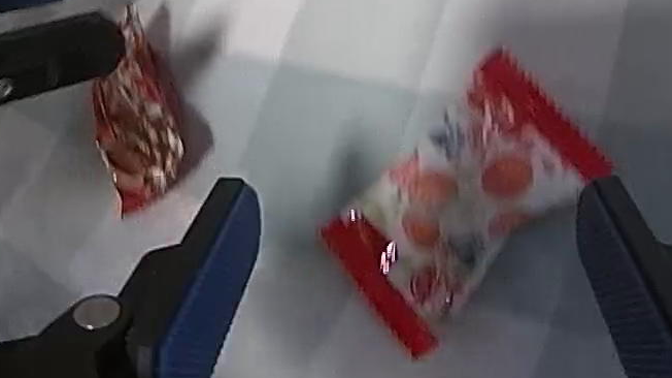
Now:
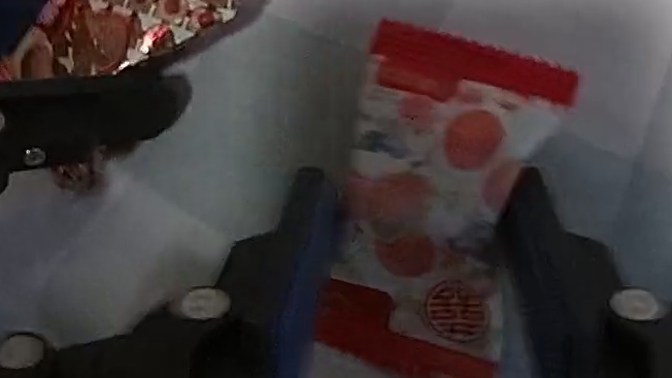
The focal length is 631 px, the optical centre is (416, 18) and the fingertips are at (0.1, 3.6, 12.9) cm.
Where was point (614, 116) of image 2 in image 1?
[581, 88]
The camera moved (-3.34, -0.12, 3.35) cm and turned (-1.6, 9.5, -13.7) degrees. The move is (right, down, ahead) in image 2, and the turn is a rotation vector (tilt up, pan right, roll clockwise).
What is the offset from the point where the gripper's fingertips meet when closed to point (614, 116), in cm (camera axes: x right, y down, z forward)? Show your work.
Match in image 1: (581, 88)
Lens distortion: small
With the camera's turn undone = (581, 88) rotated by (1.6, -9.5, 13.7) degrees = (455, 92)
Disparity in x = 455 − 614 = -159 px
Pixels from centre = 455 − 416 = 39 px
Depth = (focal length × move right − pixels from centre × move ahead) / disparity = (631 × (-3.34) − 39 × 3.35) / (-159) = (-2107.54 − 130.65) / (-159) = -2238.19 / (-159) = 14.1 cm
Right of the camera ≈ 4.6 cm
Down from the camera ≈ 2.3 cm
From the fingertips = (right, down, depth) − fingertips = (4.6, 2.3, 14.1) − (0.1, 3.6, 12.9) = (4.5, -1.3, 1.2) cm
Between the fingers? maybe
